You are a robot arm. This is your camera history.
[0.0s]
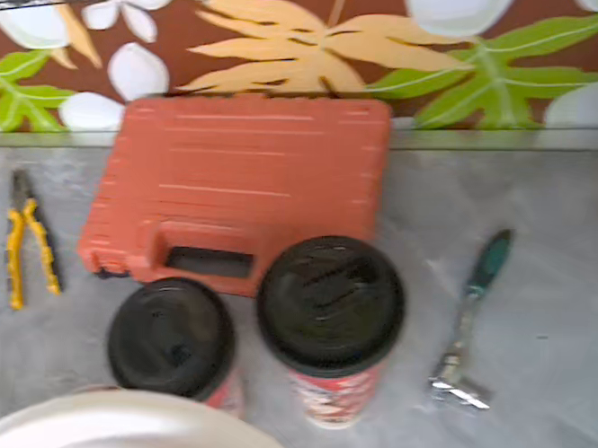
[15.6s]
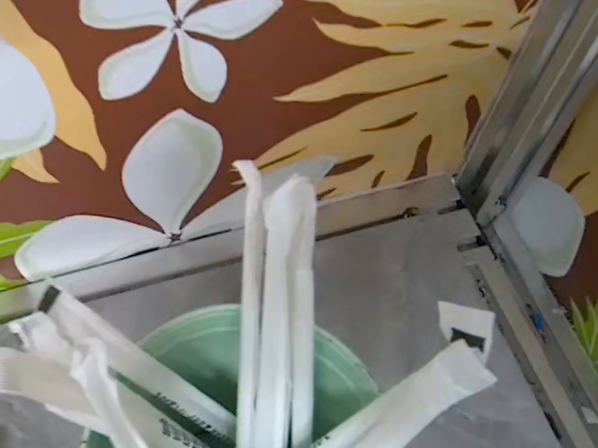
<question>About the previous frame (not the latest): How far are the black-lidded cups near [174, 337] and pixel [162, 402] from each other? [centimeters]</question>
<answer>roughly 30.0 centimetres</answer>
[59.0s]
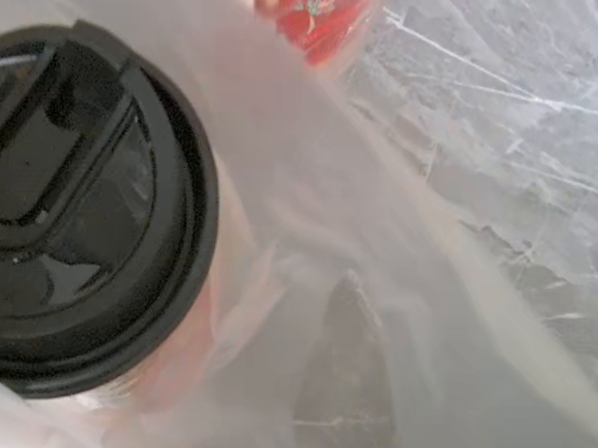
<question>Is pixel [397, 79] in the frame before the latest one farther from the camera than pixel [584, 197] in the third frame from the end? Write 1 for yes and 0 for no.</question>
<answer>0</answer>
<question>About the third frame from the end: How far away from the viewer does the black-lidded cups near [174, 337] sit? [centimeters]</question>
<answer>roughly 38.0 centimetres</answer>
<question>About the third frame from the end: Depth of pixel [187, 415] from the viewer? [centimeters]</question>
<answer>roughly 8.8 centimetres</answer>
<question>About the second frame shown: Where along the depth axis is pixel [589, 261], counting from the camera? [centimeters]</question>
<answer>roughly 45.9 centimetres</answer>
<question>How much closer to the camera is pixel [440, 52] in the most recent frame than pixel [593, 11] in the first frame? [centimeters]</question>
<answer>20.3 centimetres</answer>
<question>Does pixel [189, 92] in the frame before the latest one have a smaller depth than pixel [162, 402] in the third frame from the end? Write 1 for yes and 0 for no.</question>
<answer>0</answer>
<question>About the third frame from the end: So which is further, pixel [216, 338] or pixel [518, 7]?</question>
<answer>pixel [518, 7]</answer>
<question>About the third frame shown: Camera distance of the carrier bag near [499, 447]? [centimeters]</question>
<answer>roughly 31.8 centimetres</answer>
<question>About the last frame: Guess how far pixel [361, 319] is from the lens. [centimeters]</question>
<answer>roughly 32.6 centimetres</answer>
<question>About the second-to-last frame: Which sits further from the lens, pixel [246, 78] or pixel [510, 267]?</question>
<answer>pixel [510, 267]</answer>
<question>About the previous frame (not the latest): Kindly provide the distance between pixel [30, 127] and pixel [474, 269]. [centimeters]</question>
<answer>roughly 29.9 centimetres</answer>
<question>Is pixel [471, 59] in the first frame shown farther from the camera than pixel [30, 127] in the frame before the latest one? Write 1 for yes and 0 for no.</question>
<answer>1</answer>
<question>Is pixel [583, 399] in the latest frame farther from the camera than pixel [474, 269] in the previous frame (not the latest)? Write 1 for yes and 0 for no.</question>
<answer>0</answer>
